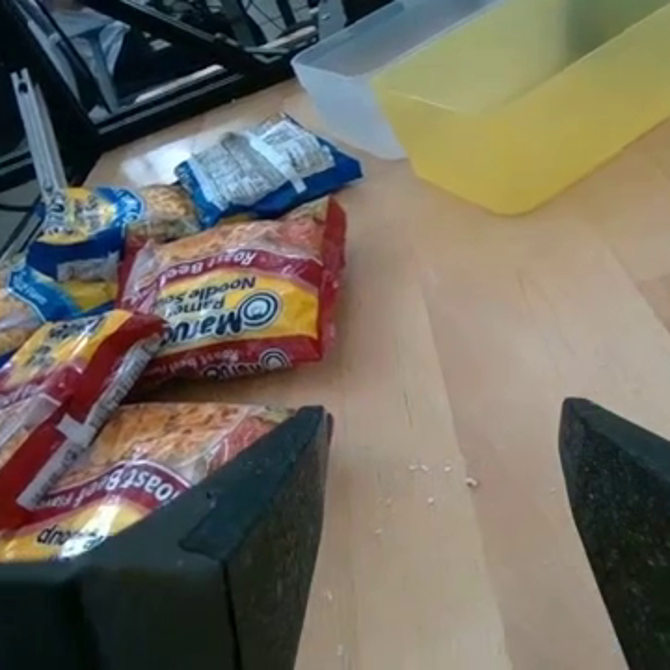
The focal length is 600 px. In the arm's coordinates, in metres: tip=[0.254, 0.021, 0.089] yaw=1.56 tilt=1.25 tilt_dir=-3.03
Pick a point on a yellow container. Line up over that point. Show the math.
Yellow container: at (520, 101)
Going straight down, the gripper lands at: (539, 666)
Gap right in the image ≈ 0.046 m (as if seen from straight overhead; perspective puts the point's pixel left of the landing spot)
Gap up in the image ≈ 0.225 m
Image right, in the arm's axes = (cos(yaw), sin(yaw)) = (cos(1.56), sin(1.56)) = (0.011, 1.000)
Image up, in the arm's axes = (-sin(yaw), cos(yaw)) = (-1.000, 0.011)
Move = gap right × image right + gap up × image up = 0.046 × (0.011, 1.000) + 0.225 × (-1.000, 0.011) = (-0.224, 0.048) m
Goal = tip + move = (0.254, 0.021) + (-0.224, 0.048) = (0.030, 0.069) m
Distance to move = √((-0.224)² + 0.048²) = 0.229 m
Already lined up (within 0.02 m)? 0.229 ≥ 0.02, so no
